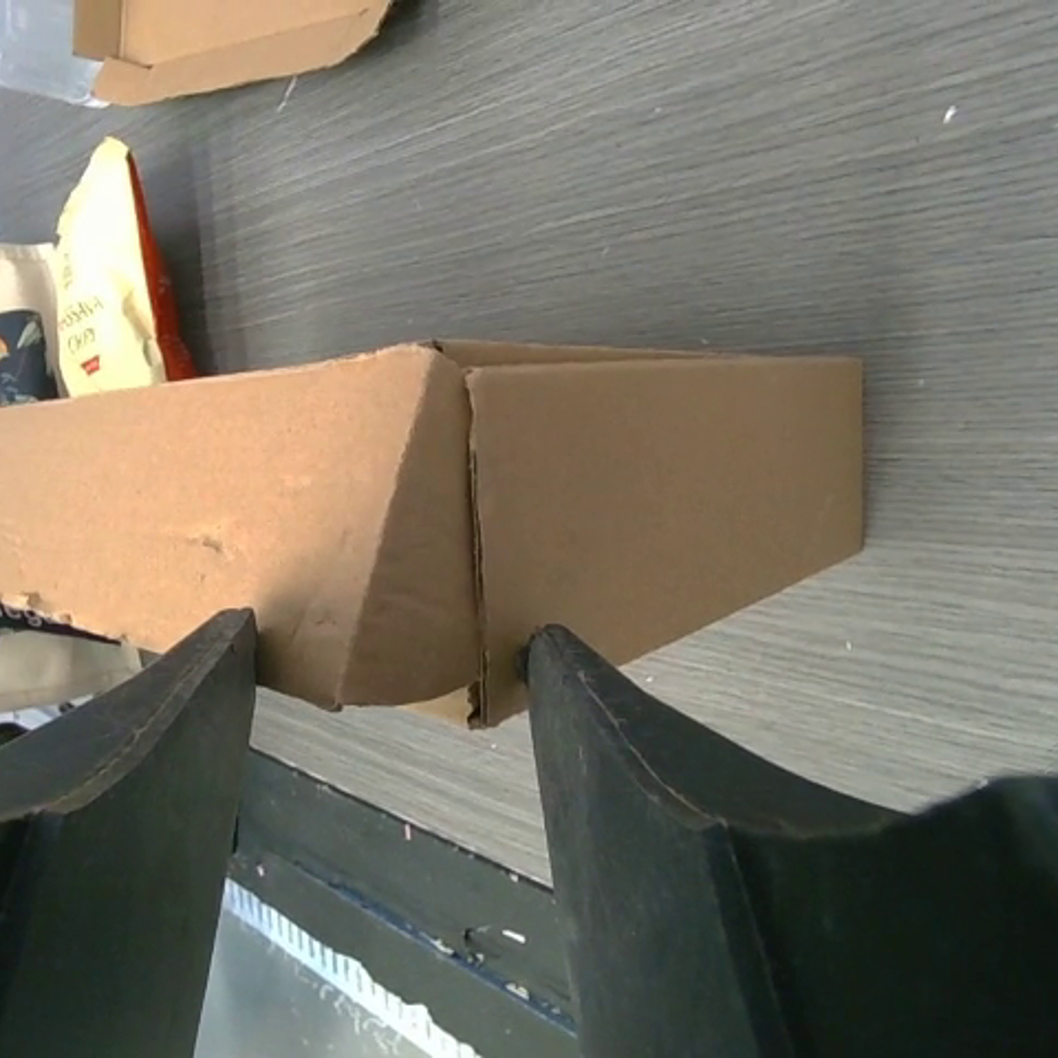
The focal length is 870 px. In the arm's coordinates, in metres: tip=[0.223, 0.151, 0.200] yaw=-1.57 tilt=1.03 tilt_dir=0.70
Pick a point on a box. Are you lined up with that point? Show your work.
Box: pixel (411, 505)
Spot straight below the gripper: (390, 632)
Error right in the image ~ 0.011 m
Error up in the image ~ 0.024 m
Image right, in the arm's axes = (cos(yaw), sin(yaw)) = (cos(-1.57), sin(-1.57)) = (0.001, -1.000)
Image up, in the arm's axes = (-sin(yaw), cos(yaw)) = (1.000, 0.001)
Move = error right * image right + error up * image up = 0.011 * (0.001, -1.000) + 0.024 * (1.000, 0.001) = (0.024, -0.011) m
New position = tip + move = (0.223, 0.151) + (0.024, -0.011) = (0.247, 0.140) m
Distance to move = sqrt(0.024**2 + (-0.011)**2) = 0.026 m
Lined up (within 0.02 m)? 0.026 >= 0.02, so no
